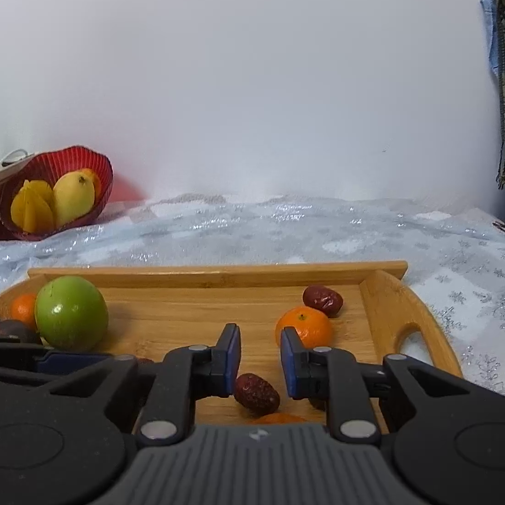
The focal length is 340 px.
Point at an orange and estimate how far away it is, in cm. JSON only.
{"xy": [313, 326], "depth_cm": 20.8}
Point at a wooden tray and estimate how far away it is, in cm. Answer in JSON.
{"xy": [161, 310], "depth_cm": 27.4}
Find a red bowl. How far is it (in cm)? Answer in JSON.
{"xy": [48, 167], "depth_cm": 56.9}
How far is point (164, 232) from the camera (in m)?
0.44
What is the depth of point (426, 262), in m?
0.33
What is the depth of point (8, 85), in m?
0.56
